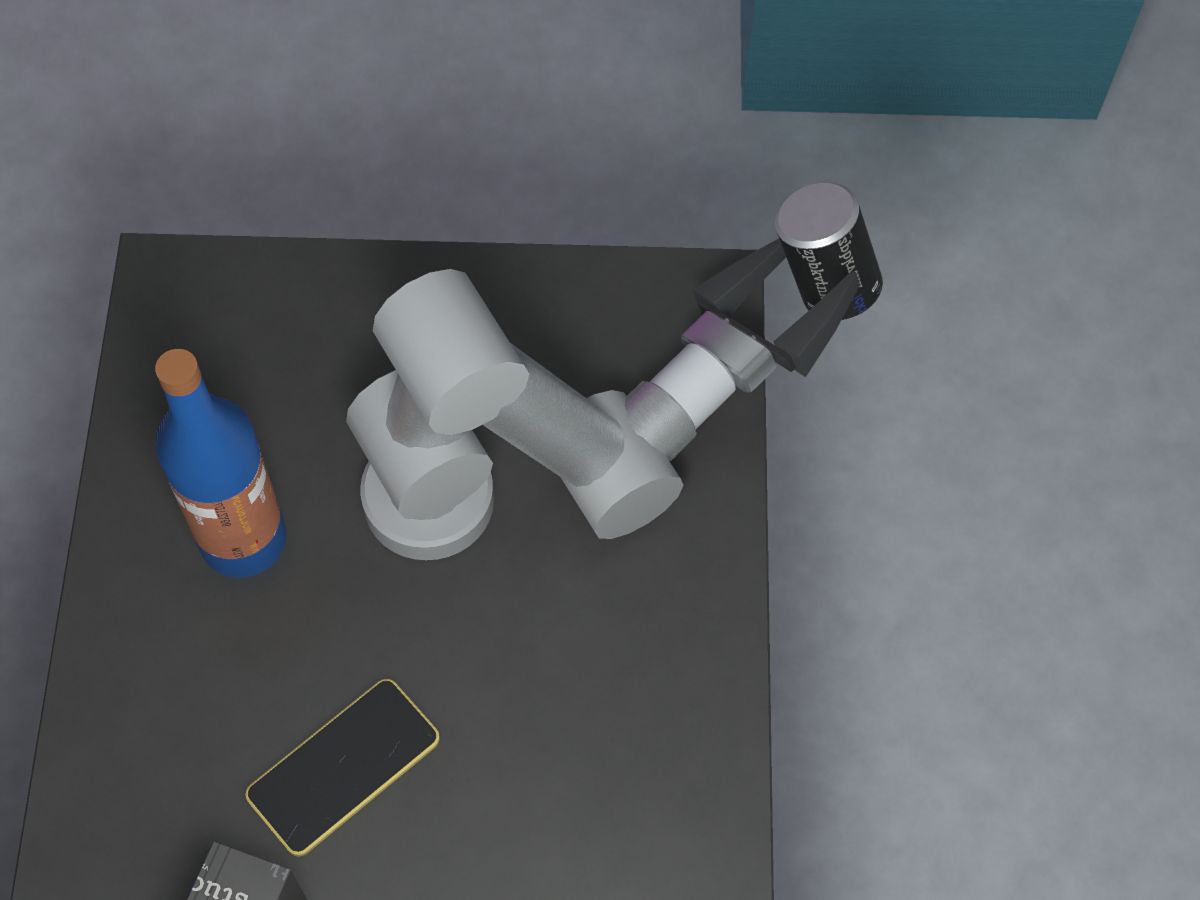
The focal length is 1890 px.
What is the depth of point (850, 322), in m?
2.553
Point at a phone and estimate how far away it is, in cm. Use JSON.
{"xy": [342, 767], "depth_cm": 153.7}
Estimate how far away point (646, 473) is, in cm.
156.4
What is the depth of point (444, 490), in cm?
153.6
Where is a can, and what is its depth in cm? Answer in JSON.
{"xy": [828, 245], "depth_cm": 160.8}
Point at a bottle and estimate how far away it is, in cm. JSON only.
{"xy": [217, 472], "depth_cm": 145.0}
